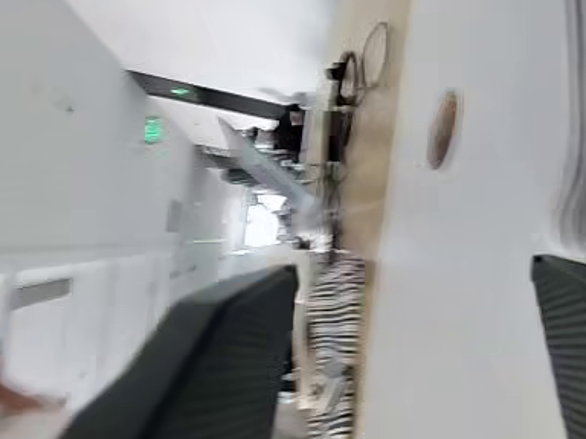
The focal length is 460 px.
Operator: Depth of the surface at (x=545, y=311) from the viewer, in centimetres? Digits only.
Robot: 8.6
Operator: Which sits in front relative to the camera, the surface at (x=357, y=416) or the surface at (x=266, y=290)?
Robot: surface at (x=266, y=290)
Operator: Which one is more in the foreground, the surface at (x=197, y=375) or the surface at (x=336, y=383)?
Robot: surface at (x=197, y=375)
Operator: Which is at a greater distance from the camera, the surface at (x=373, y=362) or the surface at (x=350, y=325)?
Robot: surface at (x=350, y=325)
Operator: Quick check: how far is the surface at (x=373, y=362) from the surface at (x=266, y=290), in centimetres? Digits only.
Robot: 36.7
